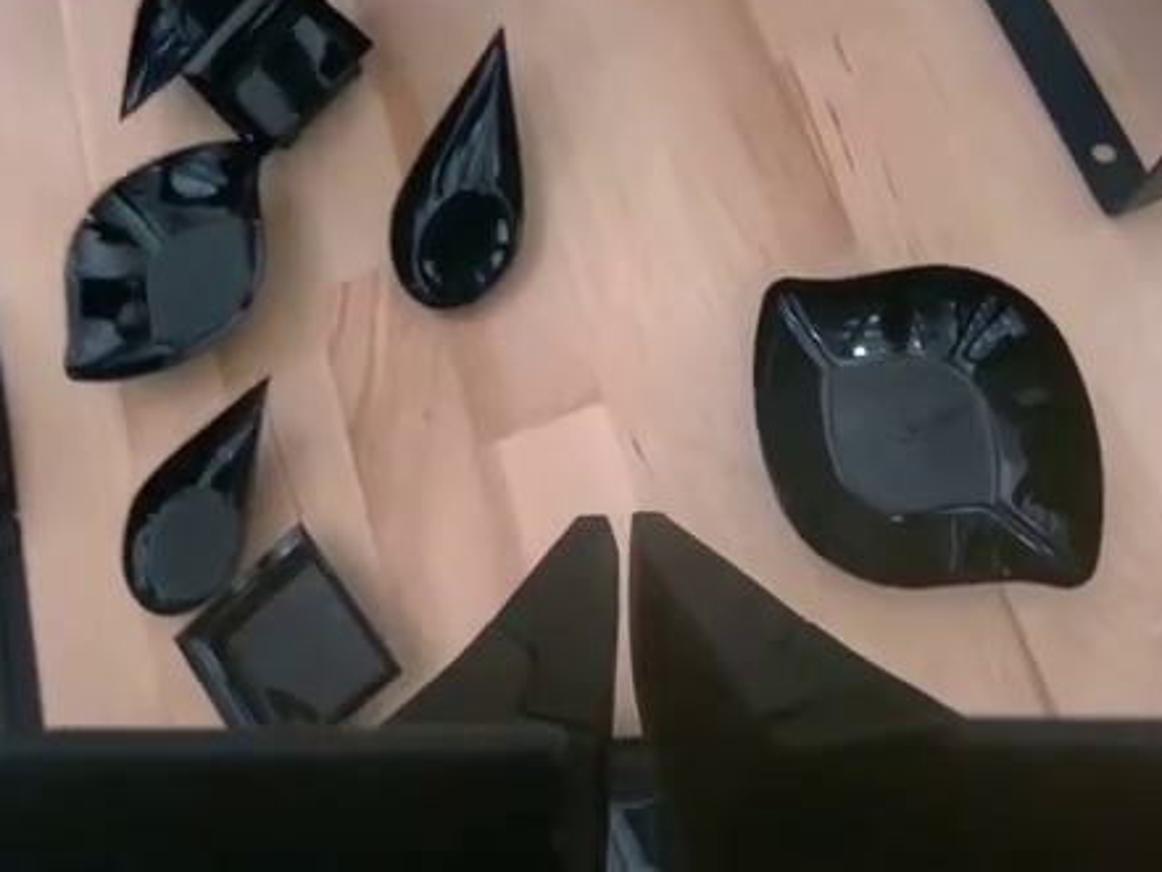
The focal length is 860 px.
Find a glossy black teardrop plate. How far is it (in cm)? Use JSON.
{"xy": [920, 388], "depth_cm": 23.7}
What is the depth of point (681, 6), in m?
0.305
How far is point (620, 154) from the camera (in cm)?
30.0
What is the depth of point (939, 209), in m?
0.267
